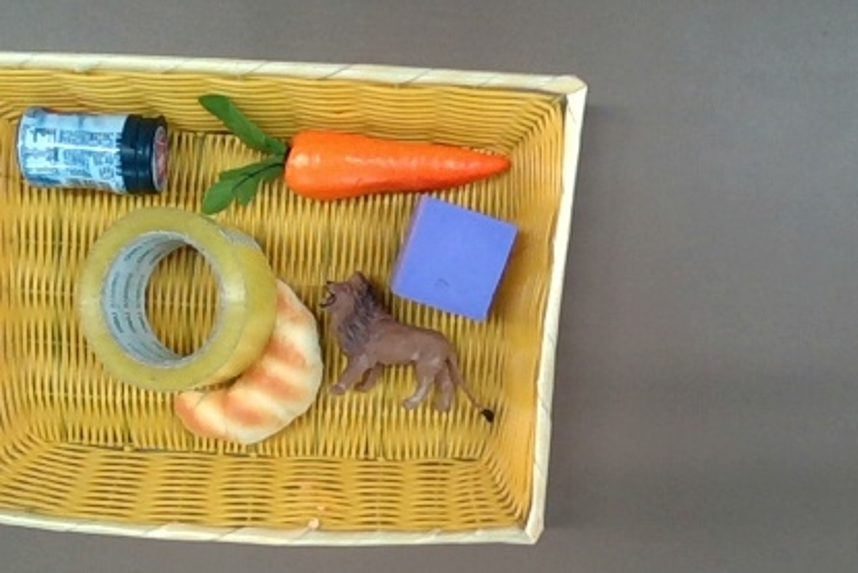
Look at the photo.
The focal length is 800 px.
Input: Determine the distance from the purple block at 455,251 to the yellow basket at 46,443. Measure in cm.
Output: About 31.8 centimeters
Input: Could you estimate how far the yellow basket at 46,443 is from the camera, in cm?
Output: About 55.6 centimeters
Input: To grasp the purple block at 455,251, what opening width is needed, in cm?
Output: About 6.1 centimeters
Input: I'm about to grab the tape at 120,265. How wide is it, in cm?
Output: About 11.9 centimeters
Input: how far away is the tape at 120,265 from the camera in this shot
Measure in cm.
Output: About 49.4 centimeters
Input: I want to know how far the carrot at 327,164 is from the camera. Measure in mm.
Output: About 496 millimeters
